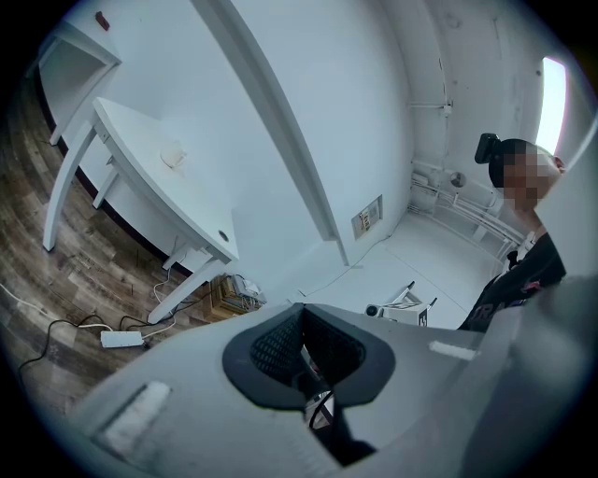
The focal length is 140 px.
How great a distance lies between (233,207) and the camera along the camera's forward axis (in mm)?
981

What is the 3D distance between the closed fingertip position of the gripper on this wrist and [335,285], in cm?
198.8

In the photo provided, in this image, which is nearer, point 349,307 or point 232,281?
point 232,281

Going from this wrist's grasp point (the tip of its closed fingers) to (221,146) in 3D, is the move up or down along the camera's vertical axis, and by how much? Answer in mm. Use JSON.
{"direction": "up", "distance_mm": 621}

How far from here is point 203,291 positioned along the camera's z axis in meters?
1.111

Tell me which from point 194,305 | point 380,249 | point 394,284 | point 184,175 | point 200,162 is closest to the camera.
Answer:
point 184,175

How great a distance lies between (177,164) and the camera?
16.83 inches

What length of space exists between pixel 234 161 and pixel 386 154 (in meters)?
1.486

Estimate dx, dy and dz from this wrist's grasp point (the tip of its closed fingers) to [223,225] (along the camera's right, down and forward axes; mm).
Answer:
(-390, -103, 550)

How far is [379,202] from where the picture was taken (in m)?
1.614

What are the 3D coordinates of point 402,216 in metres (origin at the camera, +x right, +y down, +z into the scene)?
(1.753, -0.328, 2.103)

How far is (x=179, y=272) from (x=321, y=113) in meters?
1.676

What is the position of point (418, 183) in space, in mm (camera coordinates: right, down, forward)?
(1775, -780, 1686)

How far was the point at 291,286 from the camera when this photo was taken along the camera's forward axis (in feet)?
5.604

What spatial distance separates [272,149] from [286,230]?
0.696 metres

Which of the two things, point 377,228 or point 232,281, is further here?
point 377,228

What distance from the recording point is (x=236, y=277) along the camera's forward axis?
47.58 inches

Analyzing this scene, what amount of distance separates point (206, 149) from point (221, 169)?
16.3cm

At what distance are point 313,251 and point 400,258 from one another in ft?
4.457

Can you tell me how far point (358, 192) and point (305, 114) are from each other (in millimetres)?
877

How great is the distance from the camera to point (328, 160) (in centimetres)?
100.1

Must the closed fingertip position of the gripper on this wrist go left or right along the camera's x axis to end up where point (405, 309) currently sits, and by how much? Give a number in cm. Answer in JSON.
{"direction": "right", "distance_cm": 13.5}

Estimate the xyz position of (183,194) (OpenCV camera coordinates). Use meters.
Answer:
(-0.436, -0.153, 0.432)

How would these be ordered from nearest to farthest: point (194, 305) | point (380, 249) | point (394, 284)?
point (194, 305) < point (394, 284) < point (380, 249)

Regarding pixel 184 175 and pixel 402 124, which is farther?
pixel 402 124

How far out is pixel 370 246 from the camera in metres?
1.999

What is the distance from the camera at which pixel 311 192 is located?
4.041 ft
